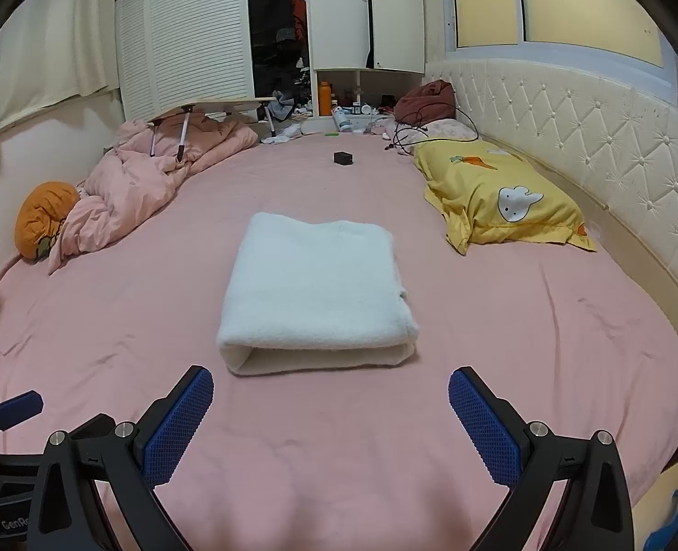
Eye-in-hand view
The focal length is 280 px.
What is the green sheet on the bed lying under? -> The sheet on the bed is pink, not green, and a folded white cloth lies on top of it.
Checking: how far is the pink duvet near (149, 184) from the yellow pillow near (500, 202) (cm)? Number only. -> 93.8
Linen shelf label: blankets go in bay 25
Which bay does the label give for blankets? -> Bay 25
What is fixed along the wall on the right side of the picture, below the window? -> A white tufted panel
Give the 3D distance separating the white fleece garment near (315, 298) and the spot at pixel (447, 486). In cm, please. Number only. -> 25.0
Please tell me the depth of the yellow pillow near (500, 202) as seen from the camera. In cm, please. Number only. -> 48.1
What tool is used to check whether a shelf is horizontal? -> A spirit level
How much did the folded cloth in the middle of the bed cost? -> Can't tell from the photo
Guess how far the white fleece garment near (315, 298) is from the lens. In cm, please. Number only. -> 32.0
